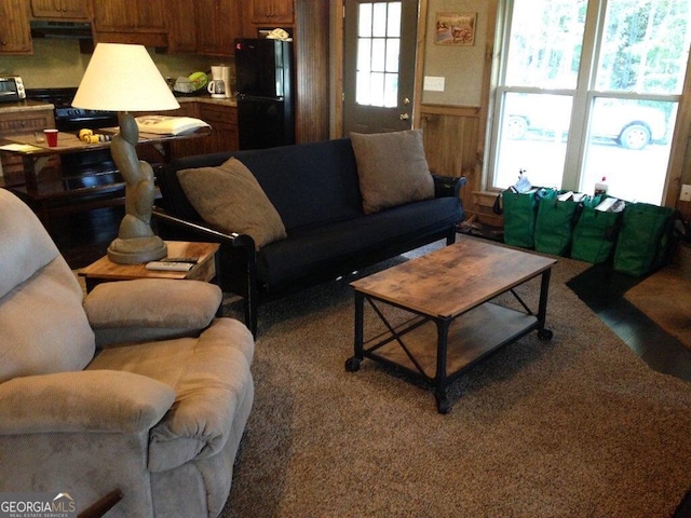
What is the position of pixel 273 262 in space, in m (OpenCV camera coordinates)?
(-0.35, 0.02, 2.95)

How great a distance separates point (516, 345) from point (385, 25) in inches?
131

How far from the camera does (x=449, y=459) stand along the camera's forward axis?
2.21 m

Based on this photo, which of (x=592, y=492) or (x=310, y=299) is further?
(x=310, y=299)

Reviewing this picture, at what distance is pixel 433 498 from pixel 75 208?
330cm

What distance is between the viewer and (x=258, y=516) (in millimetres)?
1932

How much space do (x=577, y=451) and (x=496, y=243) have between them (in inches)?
103

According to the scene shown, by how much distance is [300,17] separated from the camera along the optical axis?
5398 mm

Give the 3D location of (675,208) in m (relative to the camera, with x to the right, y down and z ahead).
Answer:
(2.23, -0.34, 4.11)

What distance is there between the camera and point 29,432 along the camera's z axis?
5.05 feet

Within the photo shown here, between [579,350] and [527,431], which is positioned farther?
[579,350]

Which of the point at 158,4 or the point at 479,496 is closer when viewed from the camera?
the point at 479,496

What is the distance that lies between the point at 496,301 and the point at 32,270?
2448mm

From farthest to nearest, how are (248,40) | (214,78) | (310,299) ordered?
1. (214,78)
2. (248,40)
3. (310,299)

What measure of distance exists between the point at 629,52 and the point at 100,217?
4.19 metres

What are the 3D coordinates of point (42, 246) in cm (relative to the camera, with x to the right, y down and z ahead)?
(-105, -4, 211)

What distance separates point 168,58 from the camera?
6.82 metres

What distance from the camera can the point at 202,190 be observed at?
3059 millimetres

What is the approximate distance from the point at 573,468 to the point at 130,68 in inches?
91.8

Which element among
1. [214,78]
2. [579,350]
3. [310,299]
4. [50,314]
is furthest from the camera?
[214,78]

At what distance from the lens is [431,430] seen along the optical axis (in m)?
2.37

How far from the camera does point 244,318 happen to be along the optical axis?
3203mm

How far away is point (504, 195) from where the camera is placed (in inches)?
181
